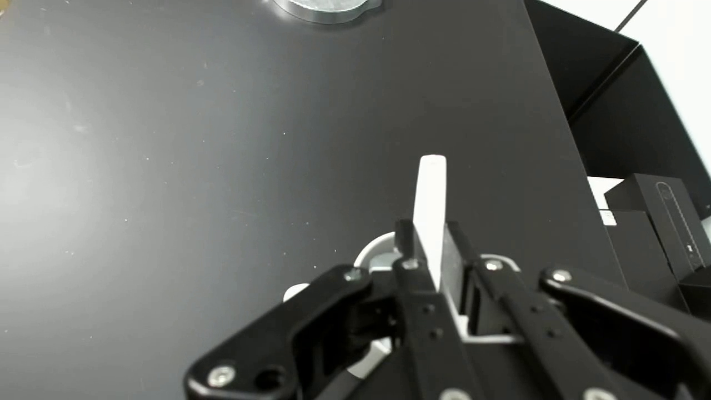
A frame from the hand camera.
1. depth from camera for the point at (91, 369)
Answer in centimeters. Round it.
31
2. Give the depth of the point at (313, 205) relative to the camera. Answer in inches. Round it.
16
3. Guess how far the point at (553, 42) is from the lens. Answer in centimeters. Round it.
100
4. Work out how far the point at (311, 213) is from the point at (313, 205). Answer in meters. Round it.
0.01
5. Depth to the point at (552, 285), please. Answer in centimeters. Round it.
12
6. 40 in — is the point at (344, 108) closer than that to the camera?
yes
